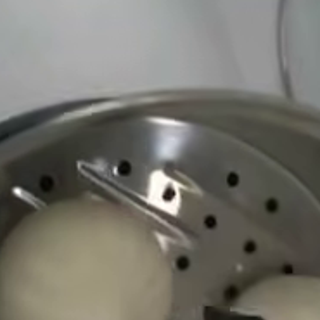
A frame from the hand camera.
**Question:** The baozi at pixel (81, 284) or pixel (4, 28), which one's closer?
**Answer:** the baozi at pixel (81, 284)

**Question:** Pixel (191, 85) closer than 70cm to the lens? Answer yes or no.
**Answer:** yes

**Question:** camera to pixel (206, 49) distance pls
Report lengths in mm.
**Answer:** 433mm

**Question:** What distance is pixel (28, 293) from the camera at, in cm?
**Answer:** 22.7cm

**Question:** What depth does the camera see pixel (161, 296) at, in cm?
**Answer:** 24.2cm

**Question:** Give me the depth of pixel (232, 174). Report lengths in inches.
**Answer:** 10.8in

